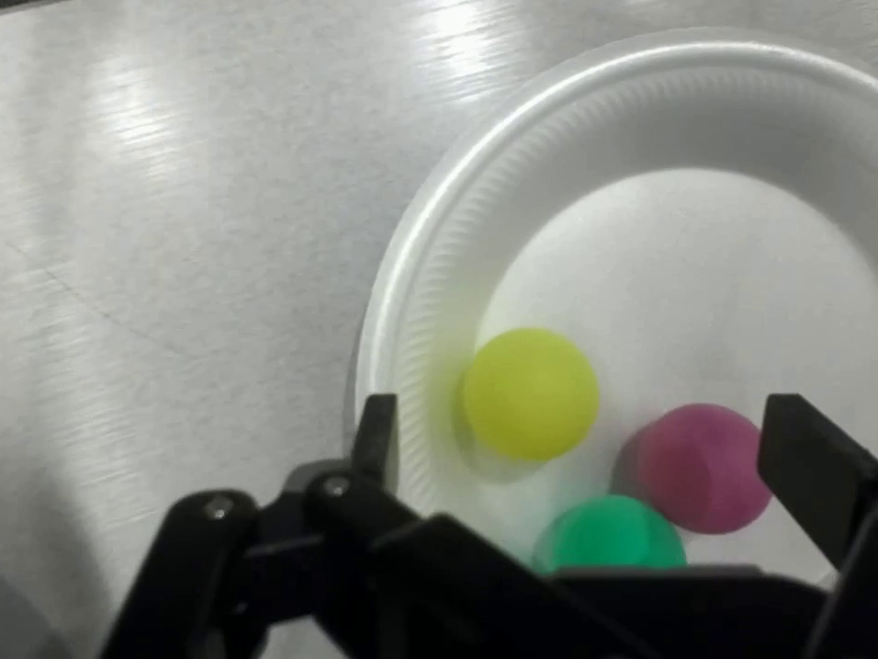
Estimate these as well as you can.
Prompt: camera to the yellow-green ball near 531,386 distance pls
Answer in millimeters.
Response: 187

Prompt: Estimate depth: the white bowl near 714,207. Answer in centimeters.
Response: 22.3

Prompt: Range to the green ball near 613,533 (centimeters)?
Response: 18.5

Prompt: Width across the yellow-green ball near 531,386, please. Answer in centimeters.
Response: 3.8

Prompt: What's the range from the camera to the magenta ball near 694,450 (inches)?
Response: 7.5

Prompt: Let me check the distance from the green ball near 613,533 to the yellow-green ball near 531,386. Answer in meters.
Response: 0.046

